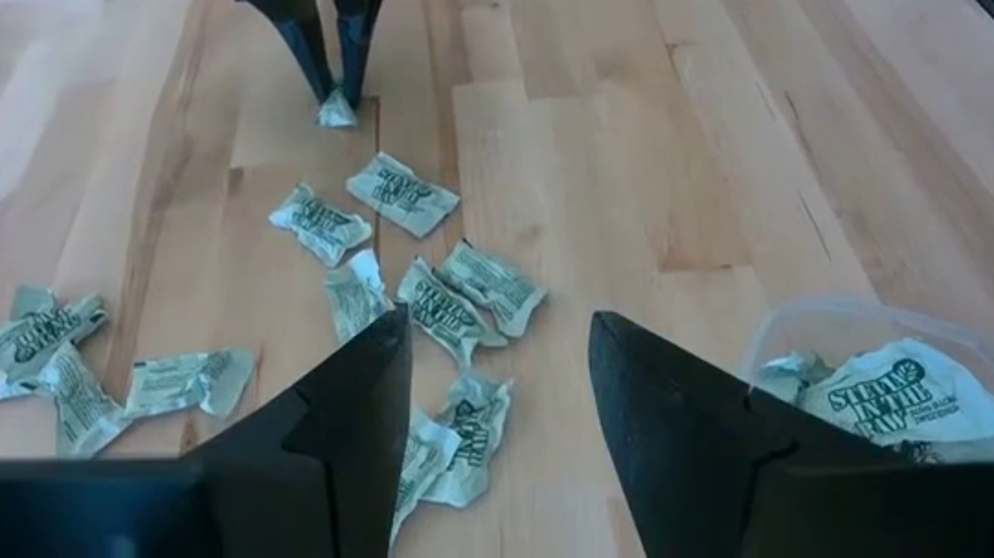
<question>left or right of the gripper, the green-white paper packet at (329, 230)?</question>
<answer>left</answer>
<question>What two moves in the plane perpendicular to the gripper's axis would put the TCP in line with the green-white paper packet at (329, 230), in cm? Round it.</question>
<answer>left 7 centimeters; down 5 centimeters</answer>
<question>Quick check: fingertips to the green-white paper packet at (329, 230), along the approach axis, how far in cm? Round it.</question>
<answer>approximately 19 centimeters</answer>
